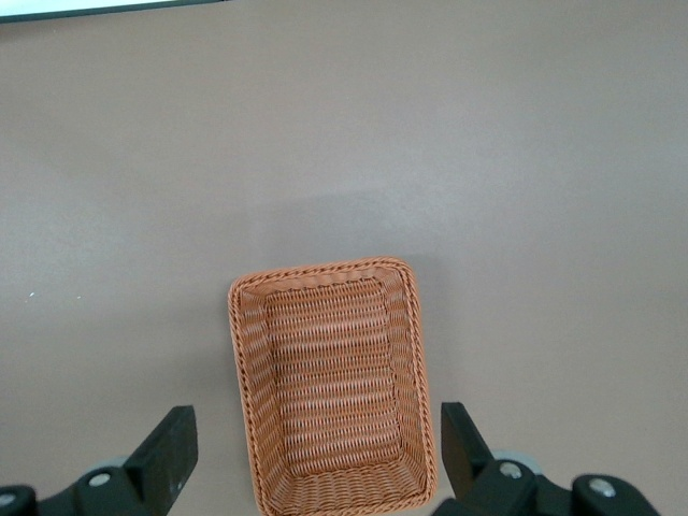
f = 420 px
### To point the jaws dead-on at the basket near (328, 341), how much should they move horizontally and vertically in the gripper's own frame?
Move the gripper 1 cm left and 11 cm down.

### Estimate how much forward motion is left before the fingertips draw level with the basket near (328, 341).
42 cm in the pointing direction.

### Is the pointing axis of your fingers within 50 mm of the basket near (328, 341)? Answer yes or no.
No

